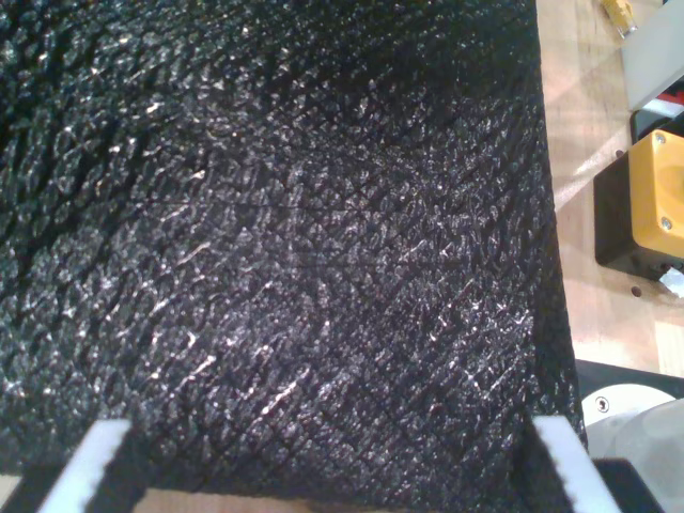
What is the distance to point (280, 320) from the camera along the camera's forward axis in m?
0.24

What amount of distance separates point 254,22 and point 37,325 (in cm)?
16.3

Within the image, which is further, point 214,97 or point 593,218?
point 593,218

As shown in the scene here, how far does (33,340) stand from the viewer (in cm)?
21.1

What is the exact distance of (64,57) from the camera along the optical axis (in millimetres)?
257

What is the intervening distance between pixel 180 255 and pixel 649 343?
29.9 cm

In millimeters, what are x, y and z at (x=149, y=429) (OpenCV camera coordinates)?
(-63, 54, 213)

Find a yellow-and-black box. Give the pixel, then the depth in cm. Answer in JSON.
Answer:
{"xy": [654, 197], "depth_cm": 36.8}

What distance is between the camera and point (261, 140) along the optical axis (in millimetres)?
269

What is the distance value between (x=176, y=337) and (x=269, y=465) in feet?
0.18

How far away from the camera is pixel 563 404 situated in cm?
26.5

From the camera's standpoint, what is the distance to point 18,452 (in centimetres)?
20.3

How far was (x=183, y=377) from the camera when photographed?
0.724 feet

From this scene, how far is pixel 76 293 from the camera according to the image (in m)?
0.22

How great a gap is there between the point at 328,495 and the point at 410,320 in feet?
0.23

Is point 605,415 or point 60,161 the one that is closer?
point 60,161

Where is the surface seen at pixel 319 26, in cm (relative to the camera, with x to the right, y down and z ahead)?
(-1.1, -11.0, 30.7)

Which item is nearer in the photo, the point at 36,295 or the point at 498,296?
the point at 36,295
